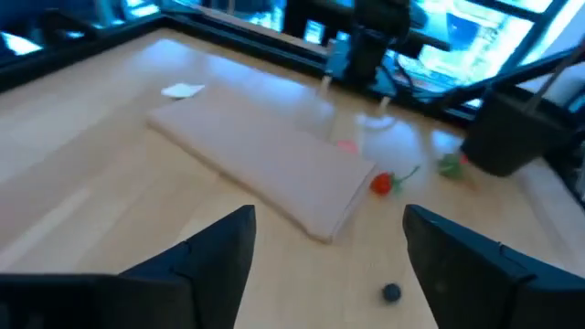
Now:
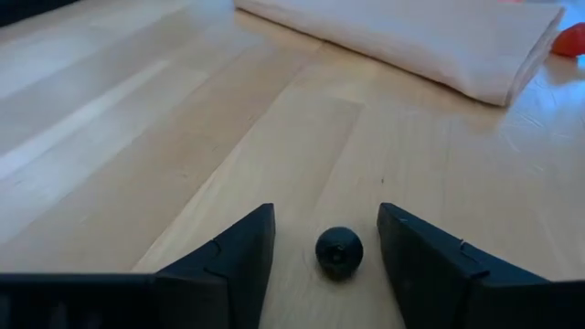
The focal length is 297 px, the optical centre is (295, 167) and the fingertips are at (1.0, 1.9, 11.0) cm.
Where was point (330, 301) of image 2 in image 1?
out of view
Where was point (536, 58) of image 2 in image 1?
[355, 201]
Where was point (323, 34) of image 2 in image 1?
[222, 168]
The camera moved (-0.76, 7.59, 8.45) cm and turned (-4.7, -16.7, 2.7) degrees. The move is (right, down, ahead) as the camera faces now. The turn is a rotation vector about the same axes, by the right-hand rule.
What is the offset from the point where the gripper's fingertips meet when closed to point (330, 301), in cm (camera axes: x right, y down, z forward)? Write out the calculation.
Same point in image 1: out of view, so can't triangulate
Depth ≈ 9.1 cm
Right of the camera = (x - centre x) × depth / focal length = (330 - 295) × 9.1 / 297 = 1.1 cm
Down from the camera = (y - centre y) × depth / focal length = (301 - 167) × 9.1 / 297 = 4.1 cm
From the fingertips = (right, down, depth) - fingertips = (1.1, 4.1, 9.1) - (1.0, 1.9, 11.0) = (0.1, 2.2, -1.9) cm
Between the fingers? maybe
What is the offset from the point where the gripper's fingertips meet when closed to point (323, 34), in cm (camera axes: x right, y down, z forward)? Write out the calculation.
Same point in image 1: (222, 168)
Lens distortion: small
Without the rotation = (222, 168) rotated by (4.7, 16.7, -2.7) degrees = (309, 145)
Disparity in y = 145 - 34 = 111 px
Pixels from centre = 145 - 167 = -22 px
Depth = (focal length × move down - pixels from centre × move ahead) / disparity = (297 × 7.59 - (-22) × 8.45) / 111 = (2254.23 - (-185.9)) / 111 = 2440.13 / 111 = 22.0 cm
Right of the camera ≈ 2.1 cm
Down from the camera ≈ -10.0 cm
From the fingertips = (right, down, depth) - fingertips = (2.1, -10.0, 22.0) - (1.0, 1.9, 11.0) = (1.1, -11.9, 11.0) cm
Between the fingers? no
